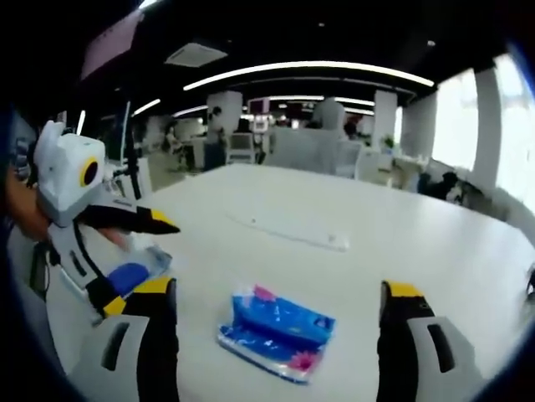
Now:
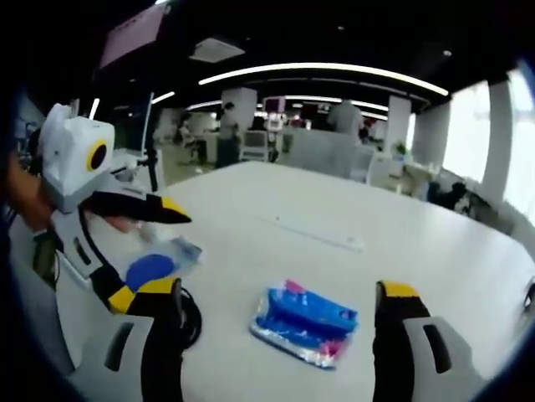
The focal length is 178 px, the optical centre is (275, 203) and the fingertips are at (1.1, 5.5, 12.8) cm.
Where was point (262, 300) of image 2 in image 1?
[229, 307]
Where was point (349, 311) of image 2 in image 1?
[326, 319]
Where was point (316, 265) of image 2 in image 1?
[293, 268]
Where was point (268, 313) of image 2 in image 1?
[234, 322]
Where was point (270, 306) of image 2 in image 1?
[235, 316]
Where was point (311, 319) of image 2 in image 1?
[279, 330]
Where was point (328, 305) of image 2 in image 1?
[302, 313]
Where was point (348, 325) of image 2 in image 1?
[321, 337]
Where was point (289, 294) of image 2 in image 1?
[258, 301]
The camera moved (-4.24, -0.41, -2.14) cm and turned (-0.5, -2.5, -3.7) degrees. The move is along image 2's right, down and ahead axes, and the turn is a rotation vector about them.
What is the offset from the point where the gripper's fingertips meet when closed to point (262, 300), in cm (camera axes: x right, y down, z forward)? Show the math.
Same point in image 1: (229, 307)
Lens distortion: too large to triangulate
Depth ≈ 21.2 cm
Right of the camera ≈ -1.7 cm
Down from the camera ≈ 12.9 cm
From the fingertips = (right, down, depth) - fingertips = (-1.7, 12.9, 21.2) - (1.1, 5.5, 12.8) = (-2.8, 7.4, 8.4) cm
Between the fingers? no
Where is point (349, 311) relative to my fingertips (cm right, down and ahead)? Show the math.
Same point in image 1: (326, 319)
Lens distortion: too large to triangulate
Depth ≈ 21.6 cm
Right of the camera ≈ 11.3 cm
Down from the camera ≈ 16.5 cm
From the fingertips = (right, down, depth) - fingertips = (11.3, 16.5, 21.6) - (1.1, 5.5, 12.8) = (10.2, 11.0, 8.8) cm
Between the fingers? no
